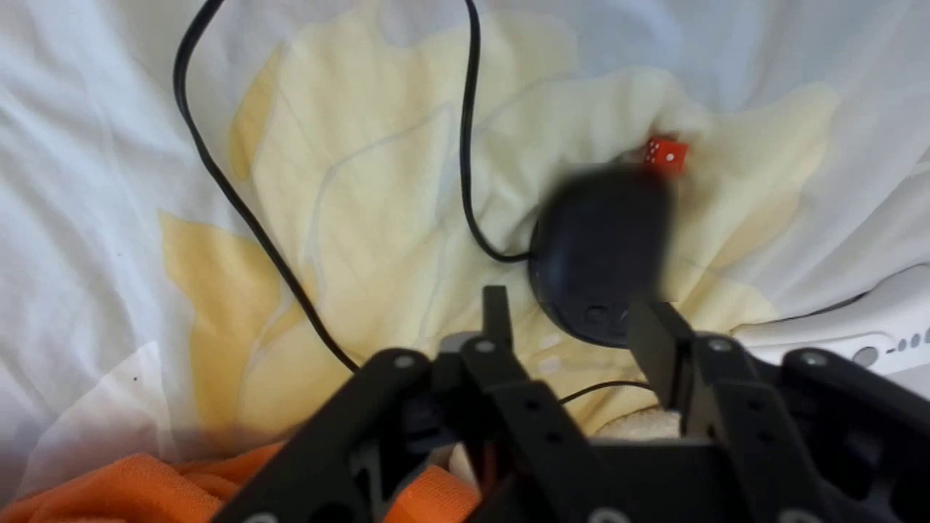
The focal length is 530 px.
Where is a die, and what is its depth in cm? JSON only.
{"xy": [666, 155], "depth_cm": 27.6}
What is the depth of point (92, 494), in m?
0.282
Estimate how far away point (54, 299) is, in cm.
28.2
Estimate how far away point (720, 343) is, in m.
0.126
